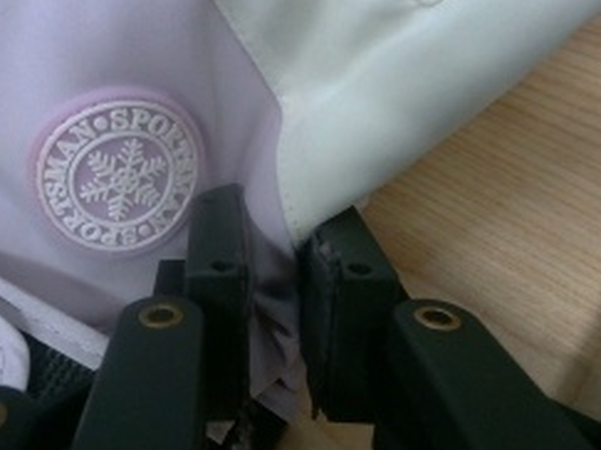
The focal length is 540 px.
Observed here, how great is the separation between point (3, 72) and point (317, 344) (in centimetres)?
6.1

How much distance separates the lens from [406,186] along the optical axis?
13.3 centimetres

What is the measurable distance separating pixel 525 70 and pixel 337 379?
5.5 centimetres

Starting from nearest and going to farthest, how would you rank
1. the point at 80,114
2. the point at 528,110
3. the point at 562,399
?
the point at 80,114
the point at 562,399
the point at 528,110

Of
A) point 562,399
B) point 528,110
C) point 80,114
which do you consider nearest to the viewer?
point 80,114

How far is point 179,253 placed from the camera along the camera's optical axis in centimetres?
8.9

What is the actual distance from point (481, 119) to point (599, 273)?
0.042 metres

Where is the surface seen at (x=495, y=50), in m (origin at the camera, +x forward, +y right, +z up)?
(0.084, 0.028, 0.026)

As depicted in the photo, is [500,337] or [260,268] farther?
[500,337]

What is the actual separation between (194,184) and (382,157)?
1.21 inches

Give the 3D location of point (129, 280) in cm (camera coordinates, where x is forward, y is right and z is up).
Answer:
(8.7, -2.9, -0.9)

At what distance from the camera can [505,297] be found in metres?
0.122

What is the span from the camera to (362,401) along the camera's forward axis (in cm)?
8.3

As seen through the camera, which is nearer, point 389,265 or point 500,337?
point 389,265

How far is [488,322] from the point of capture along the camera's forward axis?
4.75 inches

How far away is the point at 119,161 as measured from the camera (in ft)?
0.260

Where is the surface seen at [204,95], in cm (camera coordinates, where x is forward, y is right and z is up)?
(8.3, -1.5, 2.0)

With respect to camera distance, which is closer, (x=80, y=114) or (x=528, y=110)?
(x=80, y=114)

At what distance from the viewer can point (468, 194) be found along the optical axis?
0.131 m

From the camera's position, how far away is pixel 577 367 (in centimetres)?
11.7

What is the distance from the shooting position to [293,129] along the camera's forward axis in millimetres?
88

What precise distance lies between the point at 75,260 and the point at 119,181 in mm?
15
